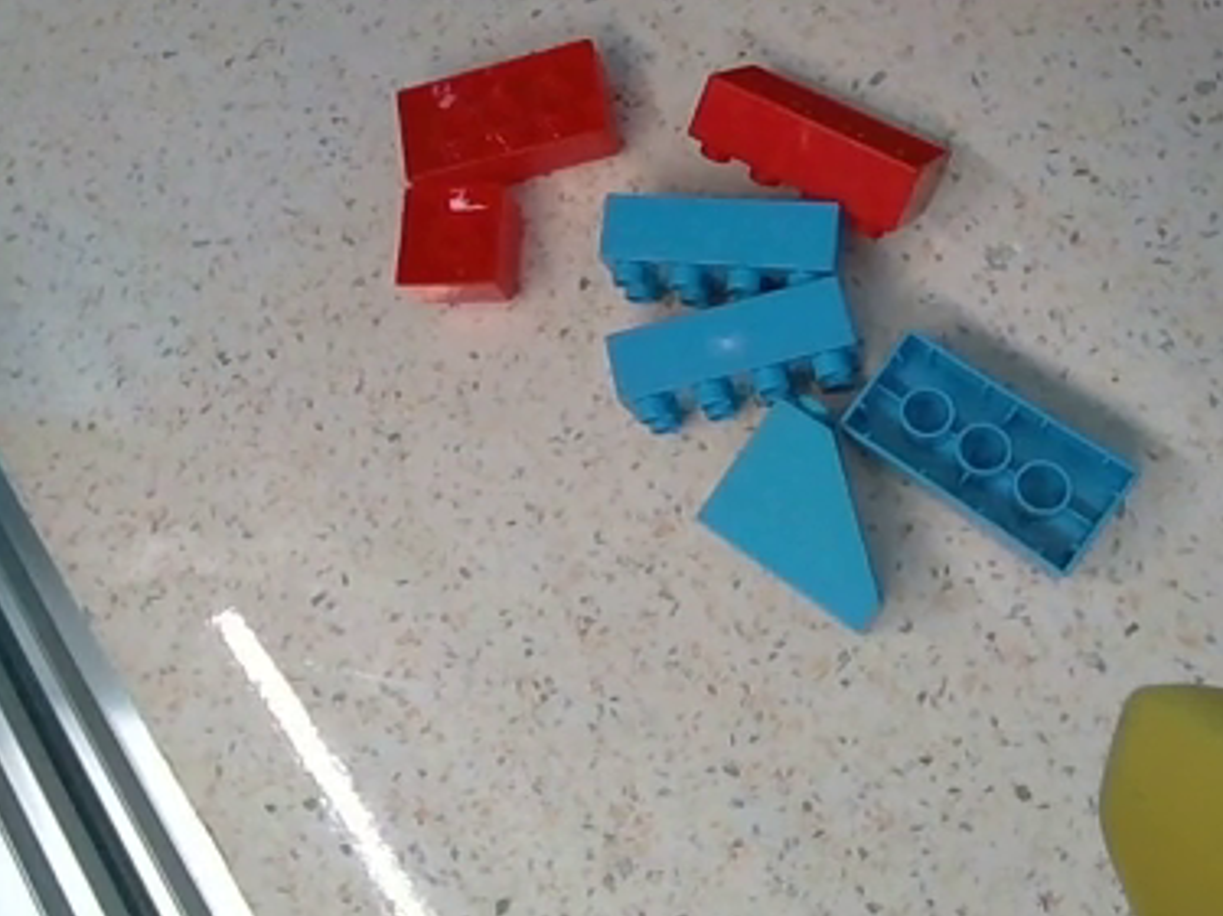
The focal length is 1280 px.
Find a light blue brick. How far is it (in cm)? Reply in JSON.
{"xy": [712, 249], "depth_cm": 34.4}
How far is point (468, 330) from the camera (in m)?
0.395
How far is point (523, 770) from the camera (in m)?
0.351
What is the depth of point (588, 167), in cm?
39.7
